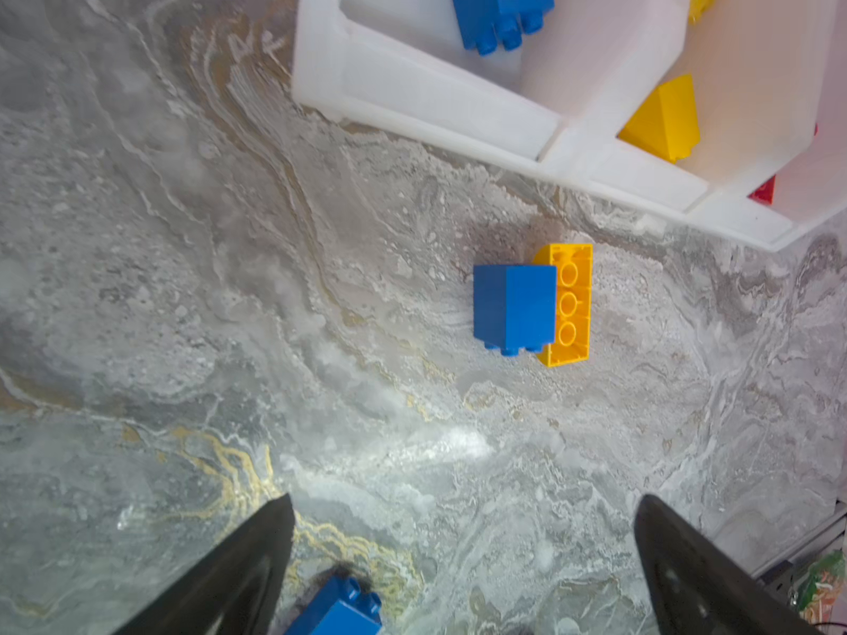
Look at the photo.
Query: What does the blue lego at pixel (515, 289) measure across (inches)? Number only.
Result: 1.7
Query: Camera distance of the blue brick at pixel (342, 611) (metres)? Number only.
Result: 0.168
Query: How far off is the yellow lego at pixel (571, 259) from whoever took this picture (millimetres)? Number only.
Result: 207
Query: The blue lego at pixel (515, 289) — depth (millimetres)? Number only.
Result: 173
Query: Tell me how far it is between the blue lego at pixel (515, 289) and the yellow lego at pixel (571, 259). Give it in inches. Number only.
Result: 2.1
